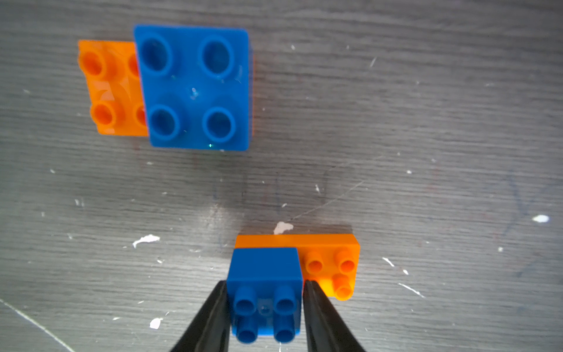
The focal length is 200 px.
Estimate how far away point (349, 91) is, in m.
0.083
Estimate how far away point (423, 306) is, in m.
0.121
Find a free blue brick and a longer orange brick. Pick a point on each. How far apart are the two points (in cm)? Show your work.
Free blue brick: at (264, 279), depth ≈ 8.2 cm
Longer orange brick: at (106, 59), depth ≈ 6.8 cm
Difference across the image ≈ 9.5 cm
Depth difference = 8.2 − 6.8 = 1.4 cm
Total distance = √(difference across the image² + depth difference²) = √(9.5² + 1.4²) = 9.6 cm
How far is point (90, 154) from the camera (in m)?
0.092
